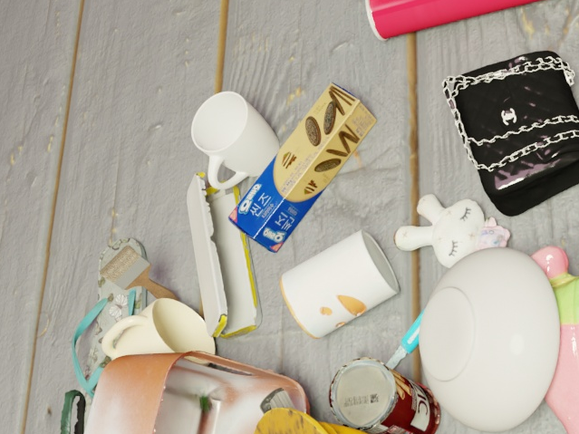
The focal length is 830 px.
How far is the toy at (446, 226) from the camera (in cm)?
88.8
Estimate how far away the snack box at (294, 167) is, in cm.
99.1
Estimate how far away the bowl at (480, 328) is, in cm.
78.1
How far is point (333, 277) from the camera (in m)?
0.86
